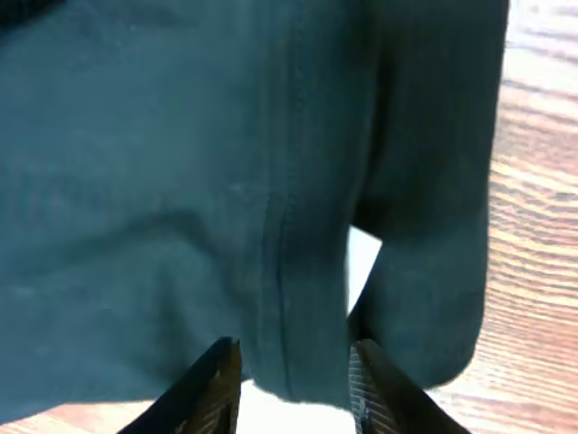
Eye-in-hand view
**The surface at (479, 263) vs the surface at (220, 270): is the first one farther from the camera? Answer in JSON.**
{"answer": false}

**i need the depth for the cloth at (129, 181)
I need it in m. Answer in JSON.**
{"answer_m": 0.165}

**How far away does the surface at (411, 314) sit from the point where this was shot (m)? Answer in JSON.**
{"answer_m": 0.151}

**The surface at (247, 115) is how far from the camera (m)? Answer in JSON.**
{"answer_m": 0.146}

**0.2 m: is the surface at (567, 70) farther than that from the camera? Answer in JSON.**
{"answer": false}

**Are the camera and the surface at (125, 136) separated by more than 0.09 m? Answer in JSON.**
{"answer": true}

